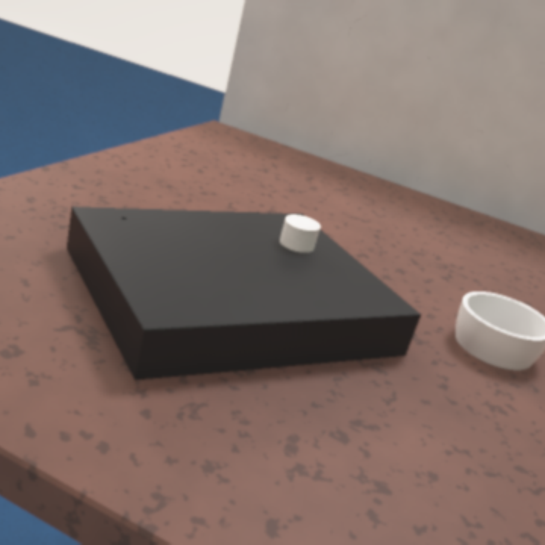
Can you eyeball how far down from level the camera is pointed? 25°
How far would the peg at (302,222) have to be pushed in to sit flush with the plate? 0.8 inches
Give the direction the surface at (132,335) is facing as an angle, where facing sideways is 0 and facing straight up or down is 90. 0°
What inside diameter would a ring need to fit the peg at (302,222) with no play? 1.1 inches
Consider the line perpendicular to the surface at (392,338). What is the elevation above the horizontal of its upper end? 0°
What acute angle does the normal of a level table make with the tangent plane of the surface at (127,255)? 90°
